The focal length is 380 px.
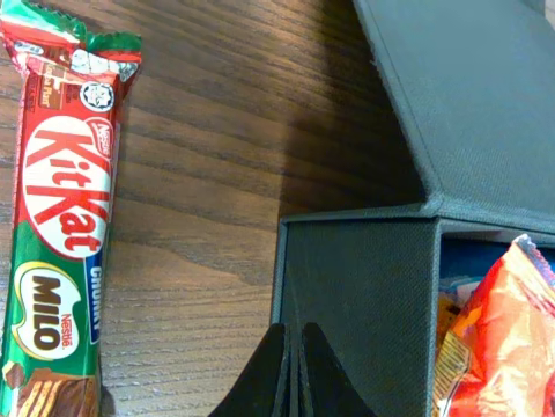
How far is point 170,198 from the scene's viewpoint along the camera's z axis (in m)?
0.143

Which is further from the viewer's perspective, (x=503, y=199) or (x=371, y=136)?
(x=371, y=136)

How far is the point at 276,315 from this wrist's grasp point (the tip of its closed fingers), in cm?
6.5

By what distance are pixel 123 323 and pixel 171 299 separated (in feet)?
0.060

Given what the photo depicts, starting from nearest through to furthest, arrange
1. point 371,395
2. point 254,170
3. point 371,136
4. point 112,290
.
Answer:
point 371,395, point 112,290, point 254,170, point 371,136

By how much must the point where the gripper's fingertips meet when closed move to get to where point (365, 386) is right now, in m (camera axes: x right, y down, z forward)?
(0.022, 0.016, 0.009)

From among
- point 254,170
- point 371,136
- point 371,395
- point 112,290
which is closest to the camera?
point 371,395

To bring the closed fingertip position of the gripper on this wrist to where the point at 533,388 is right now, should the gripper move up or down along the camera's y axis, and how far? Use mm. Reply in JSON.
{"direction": "down", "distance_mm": 20}

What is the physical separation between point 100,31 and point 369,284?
0.126 metres

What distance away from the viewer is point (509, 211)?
10.7 cm

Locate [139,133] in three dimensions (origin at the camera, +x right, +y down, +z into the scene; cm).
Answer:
(-5.0, -2.7, 13.9)

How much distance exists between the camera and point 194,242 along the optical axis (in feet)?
0.482

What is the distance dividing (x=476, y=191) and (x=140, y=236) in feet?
0.369

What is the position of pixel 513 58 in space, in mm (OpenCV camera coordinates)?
(121, -76, 185)

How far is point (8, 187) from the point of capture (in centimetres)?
12.1

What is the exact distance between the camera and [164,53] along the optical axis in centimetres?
14.4

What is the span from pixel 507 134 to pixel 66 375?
0.163 metres

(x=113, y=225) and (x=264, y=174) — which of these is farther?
(x=264, y=174)

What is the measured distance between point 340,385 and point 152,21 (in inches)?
5.52

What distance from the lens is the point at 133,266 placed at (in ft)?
0.448

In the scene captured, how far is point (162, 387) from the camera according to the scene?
0.140 meters

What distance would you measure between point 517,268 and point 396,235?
43mm

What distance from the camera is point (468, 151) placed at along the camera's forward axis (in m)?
0.114

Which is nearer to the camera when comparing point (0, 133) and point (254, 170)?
point (0, 133)

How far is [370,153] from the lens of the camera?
189mm

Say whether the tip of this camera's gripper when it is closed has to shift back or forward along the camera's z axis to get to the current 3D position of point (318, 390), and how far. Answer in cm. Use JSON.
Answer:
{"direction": "back", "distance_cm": 3.5}

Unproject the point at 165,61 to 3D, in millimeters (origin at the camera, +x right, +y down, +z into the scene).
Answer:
(-42, -56, 144)
